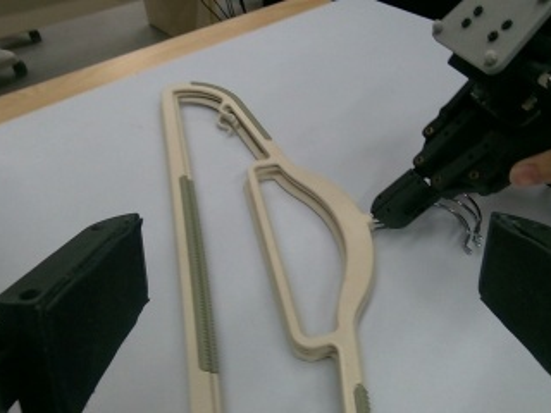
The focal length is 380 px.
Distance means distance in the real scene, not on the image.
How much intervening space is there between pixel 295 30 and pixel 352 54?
99mm

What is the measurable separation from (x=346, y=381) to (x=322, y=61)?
14.53 inches

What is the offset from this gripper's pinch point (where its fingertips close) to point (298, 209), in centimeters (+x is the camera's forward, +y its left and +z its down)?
(17.2, -0.8, -0.6)

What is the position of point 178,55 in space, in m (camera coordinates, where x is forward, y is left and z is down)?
(0.498, 0.130, -0.201)

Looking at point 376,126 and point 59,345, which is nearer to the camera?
point 59,345

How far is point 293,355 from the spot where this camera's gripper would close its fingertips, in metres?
0.123

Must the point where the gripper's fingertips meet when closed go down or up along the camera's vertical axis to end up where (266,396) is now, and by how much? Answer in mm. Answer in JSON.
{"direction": "down", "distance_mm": 92}

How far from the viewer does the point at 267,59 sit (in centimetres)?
45.0

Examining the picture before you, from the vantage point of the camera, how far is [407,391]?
0.197 meters

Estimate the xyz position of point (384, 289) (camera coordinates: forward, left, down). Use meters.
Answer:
(0.239, -0.070, 0.053)

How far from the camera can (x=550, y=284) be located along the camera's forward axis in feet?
0.241

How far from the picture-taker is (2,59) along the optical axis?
1.514 m

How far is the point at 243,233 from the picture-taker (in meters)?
0.269

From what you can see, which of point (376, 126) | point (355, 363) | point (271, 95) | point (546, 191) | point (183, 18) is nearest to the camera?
point (355, 363)

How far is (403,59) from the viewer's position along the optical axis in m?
0.454

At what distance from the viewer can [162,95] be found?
1.203 feet

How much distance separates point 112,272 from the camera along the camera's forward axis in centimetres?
7.7

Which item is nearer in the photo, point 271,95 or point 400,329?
point 400,329

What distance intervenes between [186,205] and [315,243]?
0.099 m

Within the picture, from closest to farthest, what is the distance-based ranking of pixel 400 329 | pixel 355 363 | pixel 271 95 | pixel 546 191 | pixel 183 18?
1. pixel 355 363
2. pixel 400 329
3. pixel 546 191
4. pixel 271 95
5. pixel 183 18

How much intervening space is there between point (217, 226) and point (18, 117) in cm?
25.2

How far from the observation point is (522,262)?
80mm

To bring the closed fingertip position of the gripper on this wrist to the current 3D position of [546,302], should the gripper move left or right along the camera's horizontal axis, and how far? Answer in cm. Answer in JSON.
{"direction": "right", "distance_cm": 4.6}

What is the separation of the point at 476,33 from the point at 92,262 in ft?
0.694

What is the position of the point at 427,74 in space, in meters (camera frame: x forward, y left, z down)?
(0.428, -0.175, -0.151)

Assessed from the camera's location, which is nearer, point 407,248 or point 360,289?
point 360,289

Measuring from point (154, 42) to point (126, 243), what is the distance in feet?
6.686
